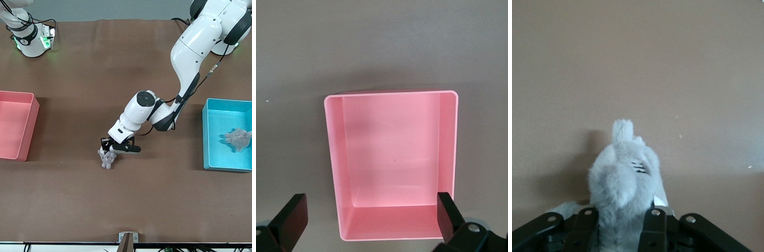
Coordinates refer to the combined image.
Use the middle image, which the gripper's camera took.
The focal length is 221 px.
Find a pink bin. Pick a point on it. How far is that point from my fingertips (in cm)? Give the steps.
Where the fingertips would meet: pixel (372, 196), depth: about 16.4 cm
Pink bin: pixel (391, 163), depth: about 53.5 cm
Forward = object depth - fingertip depth = 53.5 - 16.4 = 37.1 cm
Right of the fingertips: about 2.2 cm
Down from the fingertips: about 5.5 cm
Distance = sqrt(forward^2 + right^2 + down^2) = sqrt(37.1^2 + 2.2^2 + 5.5^2) = 37.6 cm
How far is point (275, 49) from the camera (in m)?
0.47
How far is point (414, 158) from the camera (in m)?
0.53
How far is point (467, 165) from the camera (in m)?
0.53
